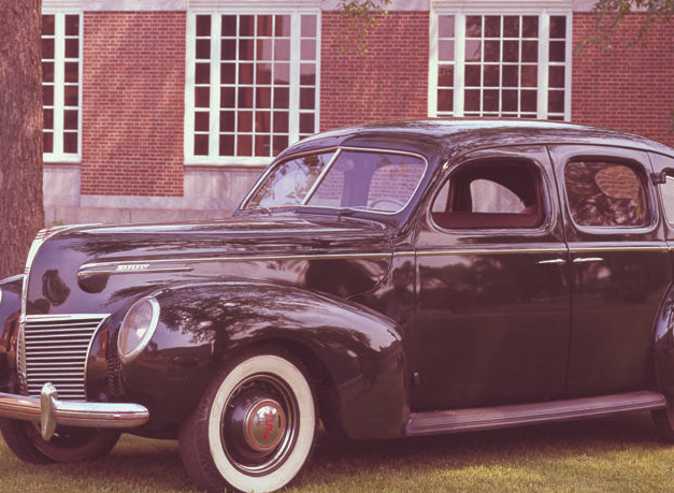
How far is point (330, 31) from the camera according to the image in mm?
23961

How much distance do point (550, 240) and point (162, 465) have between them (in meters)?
2.27

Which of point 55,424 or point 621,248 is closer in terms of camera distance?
point 55,424

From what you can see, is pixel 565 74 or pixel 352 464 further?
pixel 565 74

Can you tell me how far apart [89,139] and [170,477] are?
62.5 ft

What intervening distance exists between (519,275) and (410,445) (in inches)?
46.1

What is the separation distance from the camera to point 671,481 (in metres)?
6.58

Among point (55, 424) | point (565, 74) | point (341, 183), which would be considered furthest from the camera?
point (565, 74)

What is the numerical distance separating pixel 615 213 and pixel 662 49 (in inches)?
639

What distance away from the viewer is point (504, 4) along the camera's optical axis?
23556 mm

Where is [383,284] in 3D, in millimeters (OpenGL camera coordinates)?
(221, -179, -6622)

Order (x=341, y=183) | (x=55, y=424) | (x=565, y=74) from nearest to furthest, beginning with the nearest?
(x=55, y=424)
(x=341, y=183)
(x=565, y=74)

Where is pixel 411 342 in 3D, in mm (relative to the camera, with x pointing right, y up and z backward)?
(357, -460, -6679)

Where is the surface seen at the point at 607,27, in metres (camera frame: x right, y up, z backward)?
(4.27, 3.46, -21.70)

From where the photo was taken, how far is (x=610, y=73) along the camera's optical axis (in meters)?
23.1

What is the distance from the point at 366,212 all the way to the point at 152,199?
18.2 m

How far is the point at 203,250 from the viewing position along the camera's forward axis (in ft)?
20.9

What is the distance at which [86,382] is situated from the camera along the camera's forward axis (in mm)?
6061

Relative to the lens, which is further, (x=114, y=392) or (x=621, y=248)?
(x=621, y=248)

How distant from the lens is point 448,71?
23.9 meters

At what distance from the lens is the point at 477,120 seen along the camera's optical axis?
7583 mm

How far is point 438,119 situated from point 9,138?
505 cm

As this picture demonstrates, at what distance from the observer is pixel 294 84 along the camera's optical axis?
79.8 feet
